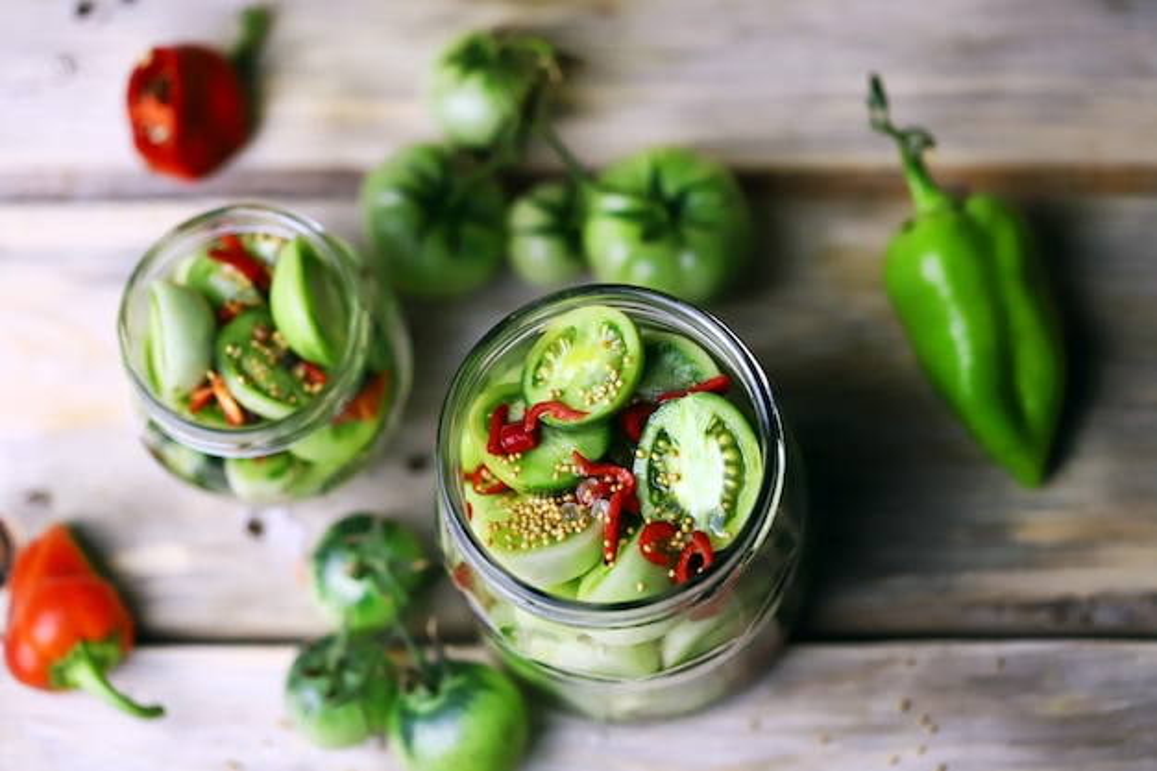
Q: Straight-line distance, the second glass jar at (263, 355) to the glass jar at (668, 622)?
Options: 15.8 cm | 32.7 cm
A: 15.8 cm
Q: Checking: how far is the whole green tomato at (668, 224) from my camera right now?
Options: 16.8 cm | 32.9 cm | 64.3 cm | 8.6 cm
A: 64.3 cm
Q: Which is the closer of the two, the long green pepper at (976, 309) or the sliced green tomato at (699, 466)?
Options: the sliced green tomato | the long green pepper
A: the sliced green tomato
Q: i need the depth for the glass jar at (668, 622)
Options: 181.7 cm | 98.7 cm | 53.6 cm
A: 53.6 cm
